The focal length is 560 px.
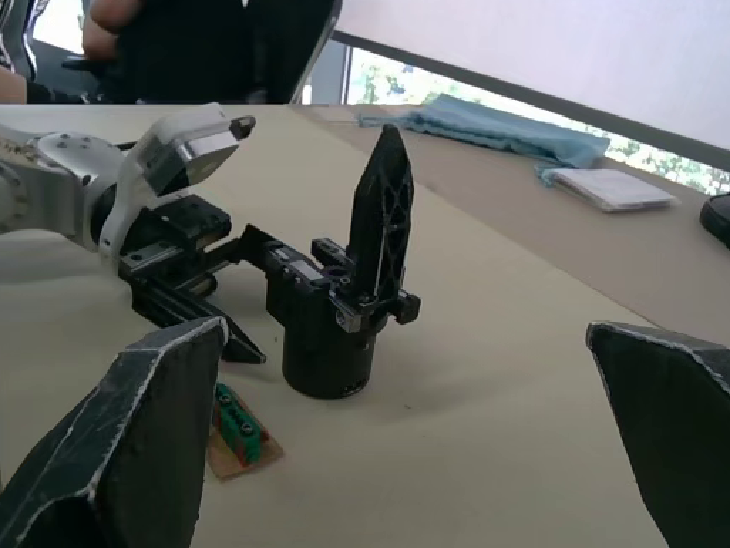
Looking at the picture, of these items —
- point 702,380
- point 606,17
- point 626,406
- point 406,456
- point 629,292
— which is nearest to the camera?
point 702,380

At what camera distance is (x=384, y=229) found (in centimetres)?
23.7

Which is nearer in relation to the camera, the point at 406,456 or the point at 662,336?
the point at 662,336

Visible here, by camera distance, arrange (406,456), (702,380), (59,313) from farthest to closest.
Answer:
1. (59,313)
2. (406,456)
3. (702,380)

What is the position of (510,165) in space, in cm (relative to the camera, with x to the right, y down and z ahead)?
(18.6, -13.8, 71.3)

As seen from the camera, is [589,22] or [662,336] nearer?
[662,336]

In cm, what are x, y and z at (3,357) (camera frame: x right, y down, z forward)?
(-17.4, 4.1, 27.3)

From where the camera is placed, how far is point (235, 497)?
22.0 centimetres

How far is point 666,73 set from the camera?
3.009ft

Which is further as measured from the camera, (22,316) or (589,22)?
(589,22)

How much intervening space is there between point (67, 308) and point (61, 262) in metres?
0.059

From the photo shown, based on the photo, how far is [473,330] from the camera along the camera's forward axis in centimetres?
35.1

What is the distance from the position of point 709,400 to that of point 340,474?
187 mm

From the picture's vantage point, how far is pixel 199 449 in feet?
0.300

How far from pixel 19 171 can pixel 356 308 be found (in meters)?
0.204

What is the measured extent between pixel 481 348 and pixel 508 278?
0.107m

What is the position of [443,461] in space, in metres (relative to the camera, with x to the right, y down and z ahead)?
(0.035, 0.084, 0.250)

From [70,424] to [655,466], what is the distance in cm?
8.1

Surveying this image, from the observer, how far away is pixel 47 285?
0.335 meters

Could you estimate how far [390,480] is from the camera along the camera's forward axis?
23.7cm

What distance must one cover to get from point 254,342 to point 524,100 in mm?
980

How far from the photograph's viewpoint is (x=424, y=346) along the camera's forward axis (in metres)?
0.330

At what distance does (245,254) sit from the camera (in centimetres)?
32.0
